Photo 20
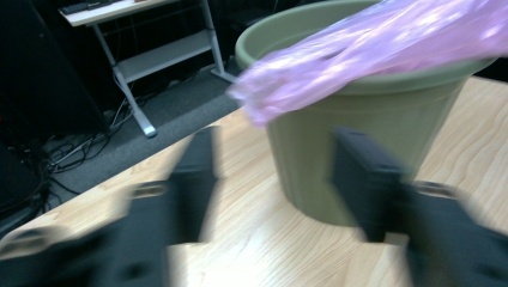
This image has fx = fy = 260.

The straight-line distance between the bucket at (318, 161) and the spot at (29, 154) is 177.2 cm.
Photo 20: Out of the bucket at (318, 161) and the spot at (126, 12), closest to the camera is the bucket at (318, 161).
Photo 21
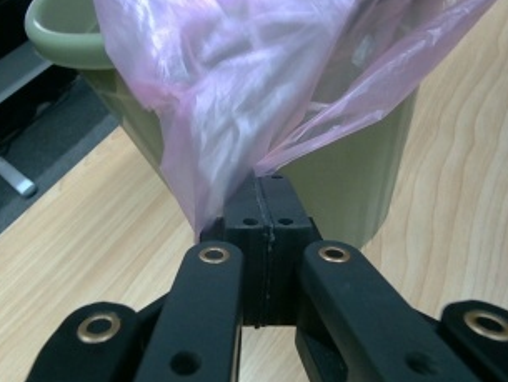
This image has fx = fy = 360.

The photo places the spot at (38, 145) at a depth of 171.6 cm.
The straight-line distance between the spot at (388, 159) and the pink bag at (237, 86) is 13.8 cm.
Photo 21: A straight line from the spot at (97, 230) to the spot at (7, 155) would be 179.5 cm long.
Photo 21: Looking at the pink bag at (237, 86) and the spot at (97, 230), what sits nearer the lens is the pink bag at (237, 86).
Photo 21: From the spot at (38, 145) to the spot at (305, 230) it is 197.5 cm.
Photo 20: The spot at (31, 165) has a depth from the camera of 137.5 cm.
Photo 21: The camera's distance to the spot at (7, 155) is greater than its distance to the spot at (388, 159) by 152.1 cm.
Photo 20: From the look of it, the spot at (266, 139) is 44.6 cm from the camera.
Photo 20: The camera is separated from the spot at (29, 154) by 143.5 cm.
